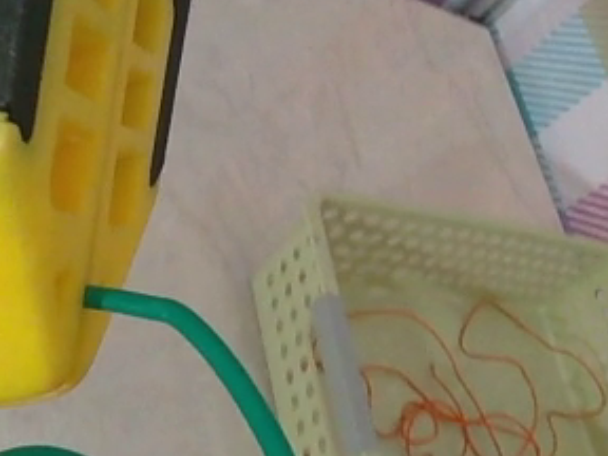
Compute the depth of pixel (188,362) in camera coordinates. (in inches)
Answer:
17.4 in from the camera.
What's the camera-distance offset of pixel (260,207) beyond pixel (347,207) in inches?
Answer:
It's 3.0 in deeper.
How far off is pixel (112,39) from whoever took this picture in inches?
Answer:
4.0 in or so.
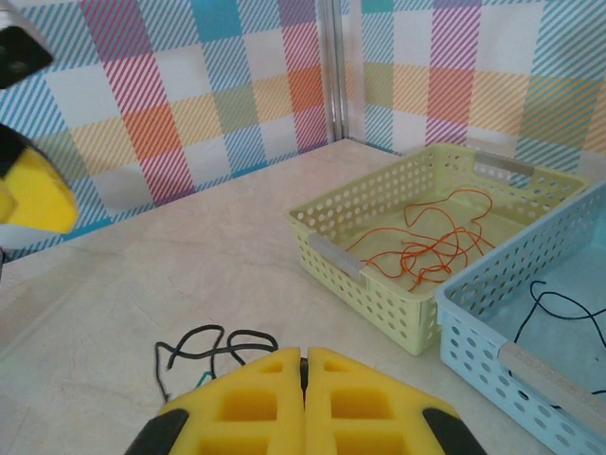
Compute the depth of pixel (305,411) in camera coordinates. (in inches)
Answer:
2.5 in from the camera.
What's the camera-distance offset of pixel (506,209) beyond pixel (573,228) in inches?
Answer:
It's 4.0 in deeper.
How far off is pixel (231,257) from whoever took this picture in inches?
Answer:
20.6 in or so.
